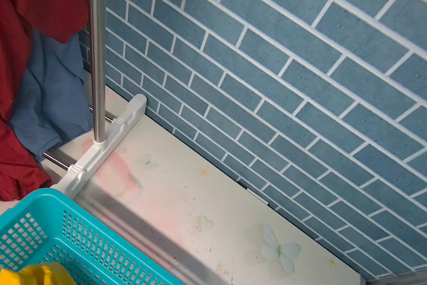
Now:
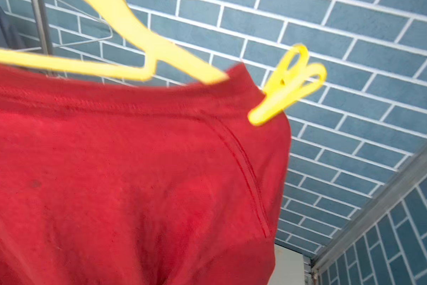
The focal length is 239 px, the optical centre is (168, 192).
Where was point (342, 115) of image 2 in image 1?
out of view
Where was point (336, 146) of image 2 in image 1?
out of view
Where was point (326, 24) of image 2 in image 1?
out of view
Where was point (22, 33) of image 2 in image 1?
out of view
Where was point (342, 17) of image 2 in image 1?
out of view
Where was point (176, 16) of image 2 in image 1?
out of view
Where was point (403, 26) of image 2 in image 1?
out of view
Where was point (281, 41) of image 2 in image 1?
out of view
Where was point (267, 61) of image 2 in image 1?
out of view
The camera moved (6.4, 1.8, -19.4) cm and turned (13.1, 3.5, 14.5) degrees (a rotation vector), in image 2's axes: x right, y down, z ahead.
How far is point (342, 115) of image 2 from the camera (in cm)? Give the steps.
Same point in image 1: out of view, so can't triangulate
Depth ≈ 51.8 cm
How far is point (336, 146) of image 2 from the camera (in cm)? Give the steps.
Same point in image 1: out of view, so can't triangulate
Depth ≈ 55.9 cm
